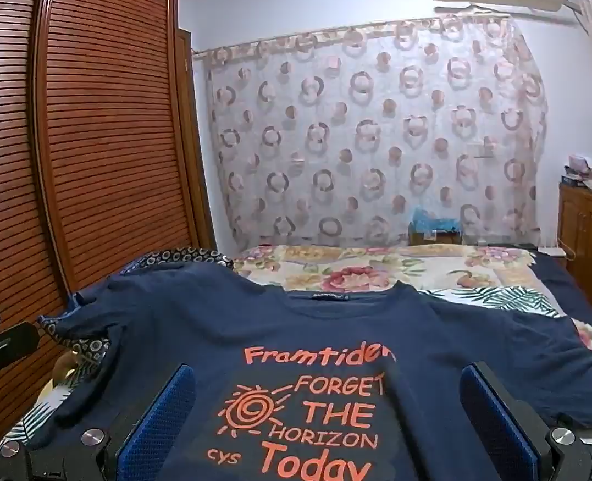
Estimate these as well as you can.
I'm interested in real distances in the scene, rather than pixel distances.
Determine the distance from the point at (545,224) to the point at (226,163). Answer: 2.15 m
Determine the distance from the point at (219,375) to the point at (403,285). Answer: 0.28 m
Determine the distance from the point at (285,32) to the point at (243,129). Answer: 0.72 m
